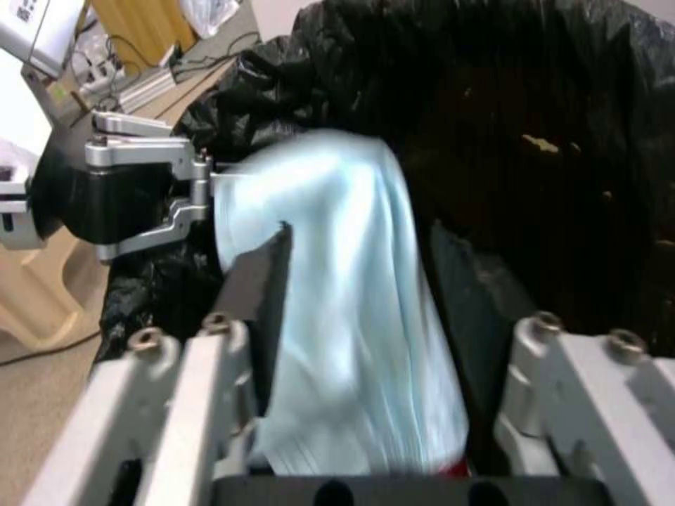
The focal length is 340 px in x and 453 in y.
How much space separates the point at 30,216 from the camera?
158 millimetres

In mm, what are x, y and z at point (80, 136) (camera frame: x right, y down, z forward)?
(-133, -45, 174)

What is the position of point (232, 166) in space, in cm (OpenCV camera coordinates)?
(-6.4, -3.9, 20.4)

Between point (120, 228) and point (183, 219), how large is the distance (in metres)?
0.031

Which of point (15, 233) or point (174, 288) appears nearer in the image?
point (15, 233)

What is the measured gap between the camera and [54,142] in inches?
6.40

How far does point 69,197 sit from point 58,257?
2.764 ft

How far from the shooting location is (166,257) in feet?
0.650

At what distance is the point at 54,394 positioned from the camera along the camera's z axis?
29.66 inches

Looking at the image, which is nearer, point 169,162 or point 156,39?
point 169,162

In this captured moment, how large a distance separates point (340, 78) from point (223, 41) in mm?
1919

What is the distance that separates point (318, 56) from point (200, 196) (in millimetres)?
90

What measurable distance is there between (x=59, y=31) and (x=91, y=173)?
2.05 inches

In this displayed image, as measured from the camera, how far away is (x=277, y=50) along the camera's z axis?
0.192 m

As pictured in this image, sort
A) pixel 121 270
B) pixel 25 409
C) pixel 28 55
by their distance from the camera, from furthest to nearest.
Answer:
pixel 25 409
pixel 121 270
pixel 28 55

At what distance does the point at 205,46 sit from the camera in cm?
188.6

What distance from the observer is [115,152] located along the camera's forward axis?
0.162m

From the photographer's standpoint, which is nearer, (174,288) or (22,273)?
(174,288)

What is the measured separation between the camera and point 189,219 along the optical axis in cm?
19.6

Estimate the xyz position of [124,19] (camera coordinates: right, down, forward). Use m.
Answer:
(-1.098, -0.894, 1.729)

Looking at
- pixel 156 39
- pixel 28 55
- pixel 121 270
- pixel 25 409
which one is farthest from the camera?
pixel 156 39

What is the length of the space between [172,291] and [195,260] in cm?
1.9

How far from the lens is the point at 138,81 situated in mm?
1728
